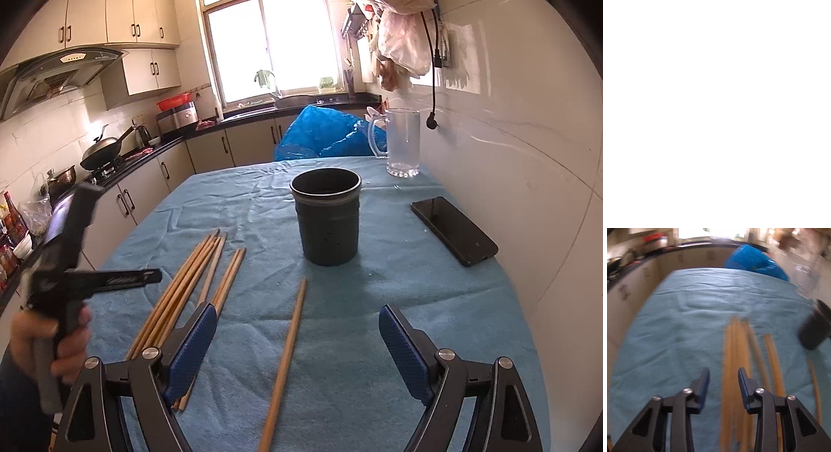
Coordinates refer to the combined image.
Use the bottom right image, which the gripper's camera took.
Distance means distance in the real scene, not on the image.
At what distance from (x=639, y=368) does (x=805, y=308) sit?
48.9 cm

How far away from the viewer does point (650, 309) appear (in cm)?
24.3

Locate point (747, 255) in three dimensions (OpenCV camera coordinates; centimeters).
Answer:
(18.0, -57.4, 52.3)

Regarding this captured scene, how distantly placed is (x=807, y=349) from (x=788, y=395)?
0.623 feet

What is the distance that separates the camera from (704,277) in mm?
343

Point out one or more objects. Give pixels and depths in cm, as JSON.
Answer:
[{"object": "blue cloth", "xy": [673, 331], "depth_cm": 19.9}]

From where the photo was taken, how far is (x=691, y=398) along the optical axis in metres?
0.07

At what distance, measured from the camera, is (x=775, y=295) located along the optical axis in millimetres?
289

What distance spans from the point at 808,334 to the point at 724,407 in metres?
0.22

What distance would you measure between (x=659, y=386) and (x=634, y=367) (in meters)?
0.07

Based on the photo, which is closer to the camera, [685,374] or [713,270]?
[685,374]

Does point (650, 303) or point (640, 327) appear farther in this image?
point (650, 303)

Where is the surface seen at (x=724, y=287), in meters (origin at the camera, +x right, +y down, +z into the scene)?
(0.015, -0.163, 0.299)

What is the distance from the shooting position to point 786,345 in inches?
7.29

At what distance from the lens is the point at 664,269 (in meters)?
1.10

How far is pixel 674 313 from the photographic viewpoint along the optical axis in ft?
0.75

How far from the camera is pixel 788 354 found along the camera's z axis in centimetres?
17.5

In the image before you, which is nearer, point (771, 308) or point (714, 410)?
point (714, 410)
